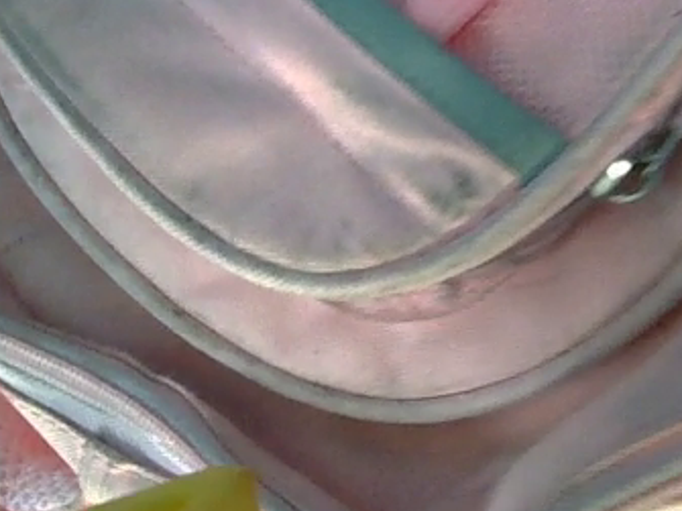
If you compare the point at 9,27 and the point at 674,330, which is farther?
the point at 9,27

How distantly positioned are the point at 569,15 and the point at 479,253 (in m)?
0.04

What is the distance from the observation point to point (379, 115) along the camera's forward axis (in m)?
0.14

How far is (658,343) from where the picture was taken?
5.16 inches

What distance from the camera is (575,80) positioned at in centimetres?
12.9

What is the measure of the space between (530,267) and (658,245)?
0.080 feet

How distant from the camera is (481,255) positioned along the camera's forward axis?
131 millimetres

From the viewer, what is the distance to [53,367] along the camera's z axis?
0.600 feet

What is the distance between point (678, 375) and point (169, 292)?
11.3 centimetres

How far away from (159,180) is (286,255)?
3.7 cm

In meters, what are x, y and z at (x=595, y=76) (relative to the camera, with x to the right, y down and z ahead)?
(0.042, -0.030, 0.127)

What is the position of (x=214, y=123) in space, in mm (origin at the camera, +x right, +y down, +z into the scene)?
(-25, -27, 165)

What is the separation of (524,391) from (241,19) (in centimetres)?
9.2

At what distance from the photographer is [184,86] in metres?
0.17

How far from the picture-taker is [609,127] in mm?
121

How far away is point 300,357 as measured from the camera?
17.1 cm

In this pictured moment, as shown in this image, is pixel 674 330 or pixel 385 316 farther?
pixel 385 316

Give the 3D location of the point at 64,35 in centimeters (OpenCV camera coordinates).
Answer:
(-6.3, -5.1, 19.3)

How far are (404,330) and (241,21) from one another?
7.0 cm

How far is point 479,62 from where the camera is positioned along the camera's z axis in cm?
14.0

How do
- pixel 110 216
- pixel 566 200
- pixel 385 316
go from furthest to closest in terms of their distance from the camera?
pixel 110 216 → pixel 385 316 → pixel 566 200

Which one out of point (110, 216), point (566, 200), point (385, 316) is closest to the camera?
point (566, 200)

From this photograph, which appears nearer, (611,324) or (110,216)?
(611,324)
